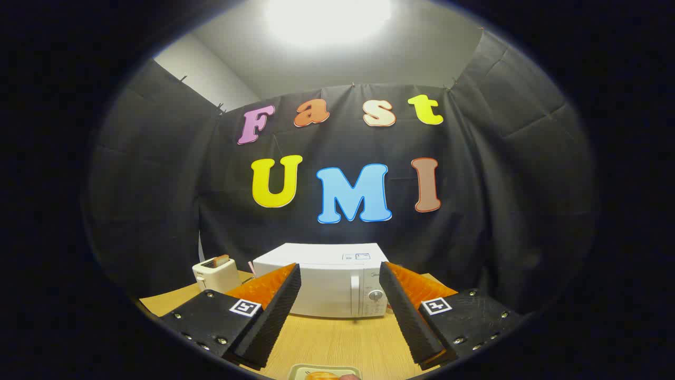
> In this photo, does the closed white microwave @ (326, 285) lie less than 10 inches from the point the shot was taken from?
no
> Check whether pixel (311, 273) lies at a greater depth than pixel (439, 196).
no
> How far into the scene is the toaster @ (216, 274), counting from the camera (inches)?
17.3
> Need depth of pixel (370, 211) from the camera. (in inches)
30.0
